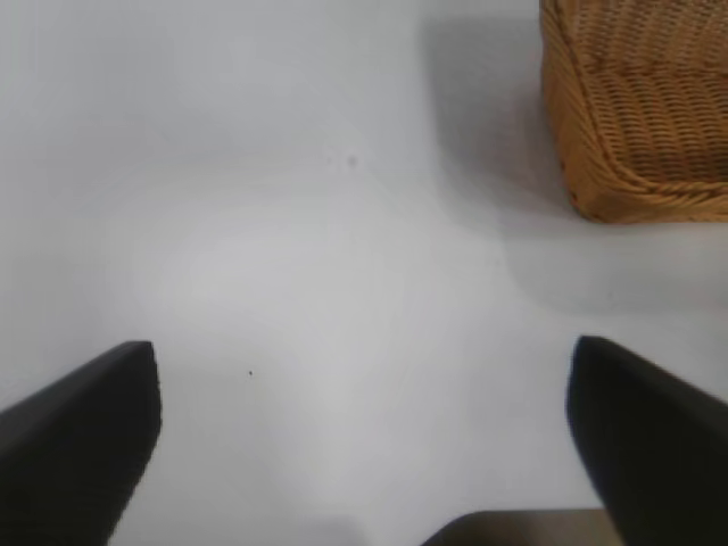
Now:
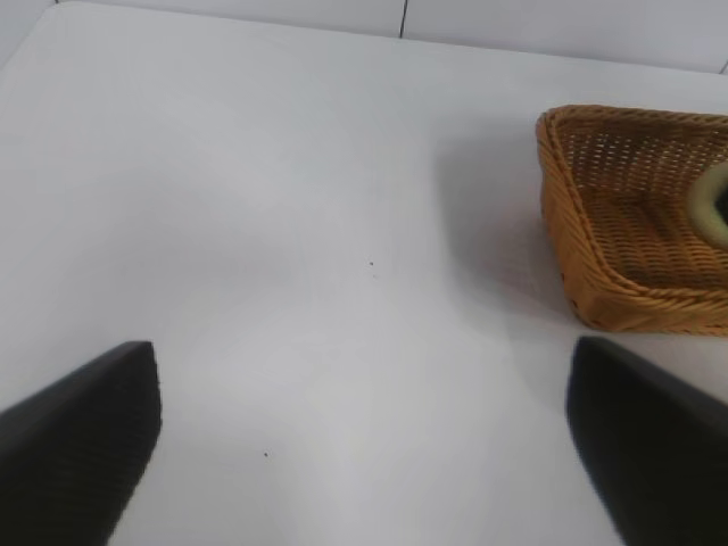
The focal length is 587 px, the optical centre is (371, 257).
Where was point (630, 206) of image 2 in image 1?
[640, 77]
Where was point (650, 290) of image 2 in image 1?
[660, 186]
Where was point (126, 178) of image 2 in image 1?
[66, 66]
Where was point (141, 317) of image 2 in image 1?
[102, 232]
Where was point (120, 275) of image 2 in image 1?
[72, 185]
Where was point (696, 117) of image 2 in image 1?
out of view
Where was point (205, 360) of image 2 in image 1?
[176, 276]
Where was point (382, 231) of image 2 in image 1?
[363, 119]
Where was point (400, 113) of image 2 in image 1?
out of view
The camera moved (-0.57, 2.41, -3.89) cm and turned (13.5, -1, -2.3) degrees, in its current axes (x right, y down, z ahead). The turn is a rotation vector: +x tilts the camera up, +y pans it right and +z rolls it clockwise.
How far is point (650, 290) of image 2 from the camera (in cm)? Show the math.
Same point in image 1: (660, 186)
Lens distortion: small
With the camera's turn undone = (660, 186) rotated by (-13.5, 1, 2.3) degrees = (673, 337)
Disparity in y = 337 − 290 = 47 px
Pixels from centre = 337 − 257 = 80 px
Depth = (focal length × move down − pixels from centre × move ahead) / disparity = (587 × 2.41 − 80 × (-3.89)) / 47 = (1414.67 − (-311.2)) / 47 = 1725.87 / 47 = 36.7 cm
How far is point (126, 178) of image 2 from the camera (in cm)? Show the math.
Same point in image 1: (66, 66)
Lens distortion: small
With the camera's turn undone = (66, 66) rotated by (-13.5, 1, 2.3) degrees = (98, 200)
Disparity in x = 98 − 126 = -28 px
Pixels from centre = 98 − 371 = -273 px
Depth = (focal length × move right − pixels from centre × move ahead) / disparity = (587 × (-0.57) − (-273) × (-3.89)) / (-28) = (-334.59 − 1061.97) / (-28) = -1396.56 / (-28) = 49.9 cm
